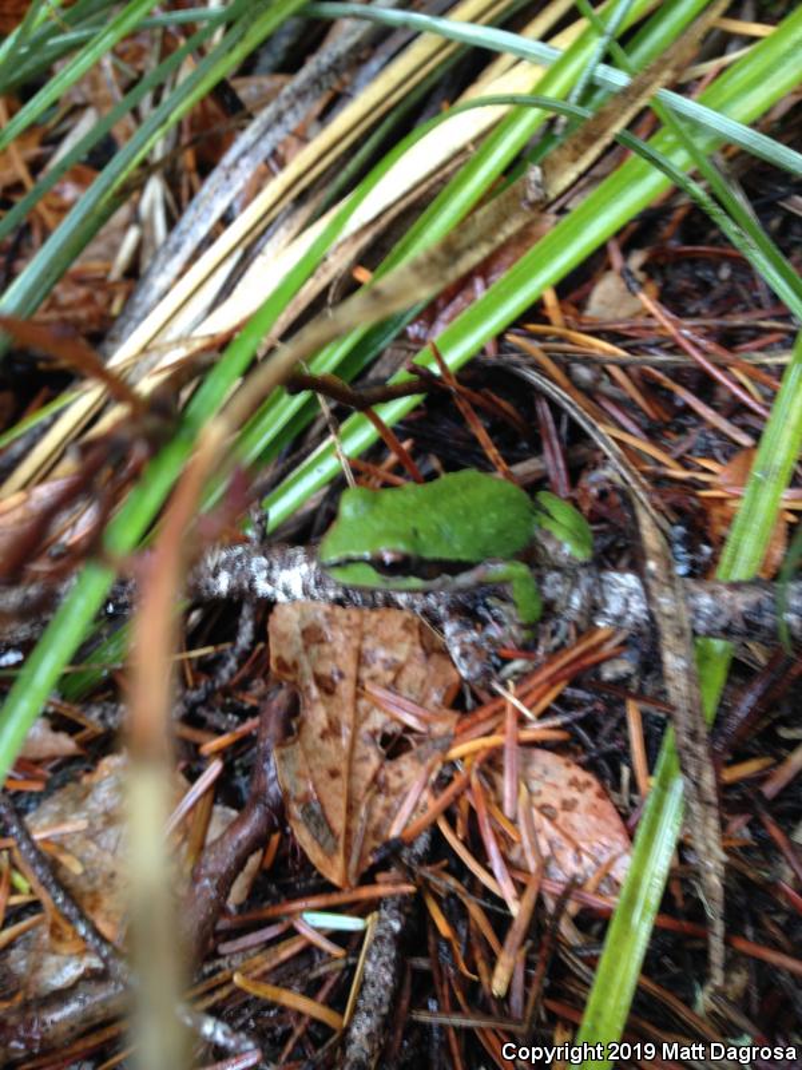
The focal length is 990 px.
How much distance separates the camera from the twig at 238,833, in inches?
Looks like 5.6in.
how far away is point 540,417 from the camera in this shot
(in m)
Estimated at 0.164m.
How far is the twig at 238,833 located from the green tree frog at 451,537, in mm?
approx 53mm
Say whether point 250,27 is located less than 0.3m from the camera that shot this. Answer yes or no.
Yes
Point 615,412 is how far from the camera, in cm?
It's about 16.4cm away.
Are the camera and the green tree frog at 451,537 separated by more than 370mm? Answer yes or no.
No
